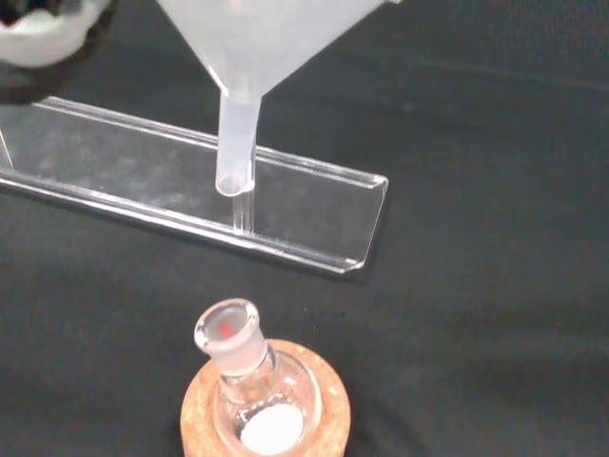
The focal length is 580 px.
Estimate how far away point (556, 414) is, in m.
0.312
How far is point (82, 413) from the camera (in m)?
0.287
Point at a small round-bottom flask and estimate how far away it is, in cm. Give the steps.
Position in the image: (267, 402)
Edge pixels: (218, 388), (307, 367)
Apparent size = √((307 - 218)² + (388 - 367)²) = 91 px
Actual size ≈ 4.1 cm
Depth = focal length × actual size / apparent size = 580 × 4.1 / 91 = 26.1 cm
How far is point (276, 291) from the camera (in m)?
0.352
